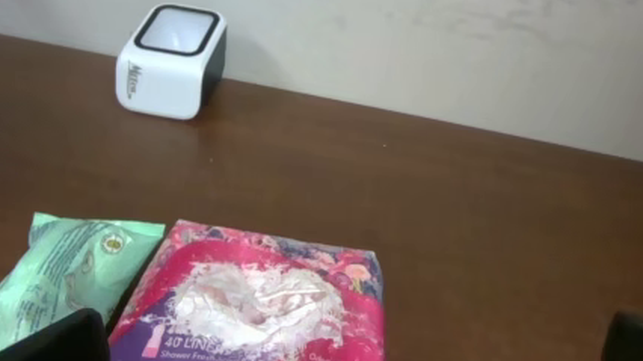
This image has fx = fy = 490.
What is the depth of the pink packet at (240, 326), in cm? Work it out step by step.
Physical span ≈ 12.8 cm
Edges: (116, 326), (382, 326)
Span in pixels = 382 - 116 = 266 px
Distance from the camera = focal length × physical span / span in pixels = 490 × 12.8 / 266 = 23.6 cm
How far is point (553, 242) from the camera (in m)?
0.435
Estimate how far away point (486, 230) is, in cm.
43.4
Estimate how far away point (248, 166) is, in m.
0.463
